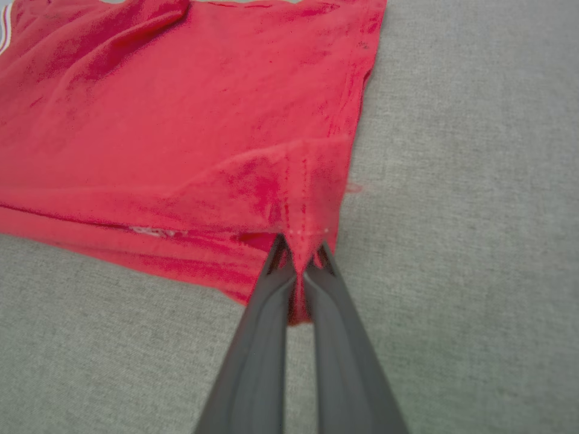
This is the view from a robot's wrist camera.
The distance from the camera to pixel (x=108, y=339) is 148 mm.
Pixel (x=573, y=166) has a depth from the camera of 151 mm.
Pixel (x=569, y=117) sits 166 mm from the camera.
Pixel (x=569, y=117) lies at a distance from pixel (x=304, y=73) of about 167 mm.
